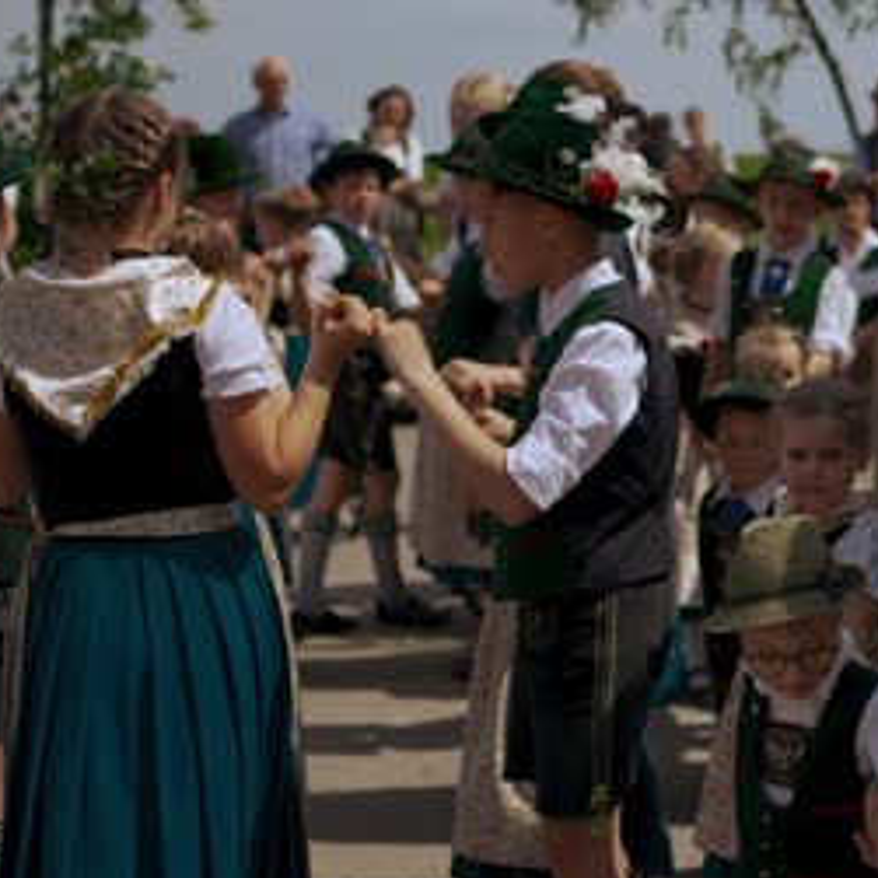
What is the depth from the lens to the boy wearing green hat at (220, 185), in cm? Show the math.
Edge pixels: (219, 132), (219, 218)
True size across the view ≈ 21.5 cm
Apparent size = 218 - 132 = 86 px
Focal length ≈ 2480 px
Distance = focal length × true size / apparent size = 2480 × 21.5 / 86 = 620.0 cm
